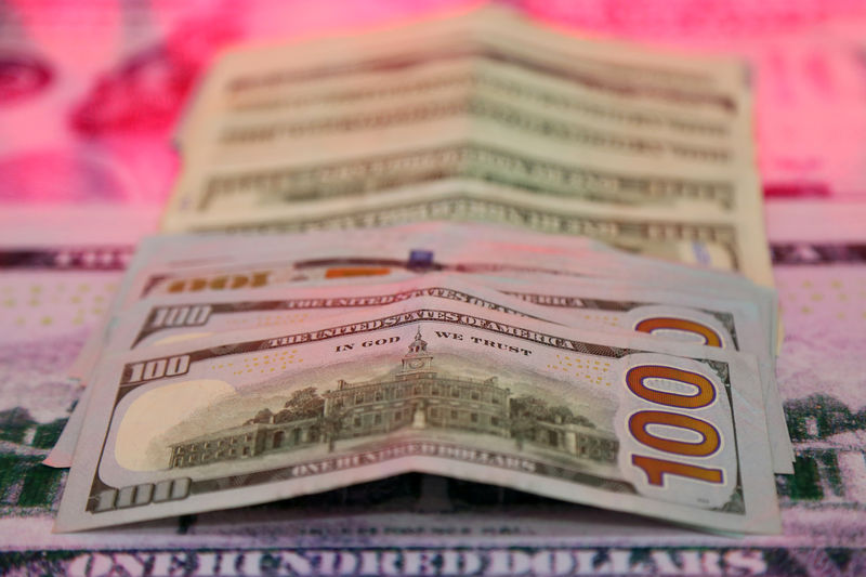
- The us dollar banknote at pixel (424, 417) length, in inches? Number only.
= 5.9
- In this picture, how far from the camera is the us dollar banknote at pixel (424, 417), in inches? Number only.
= 11.8
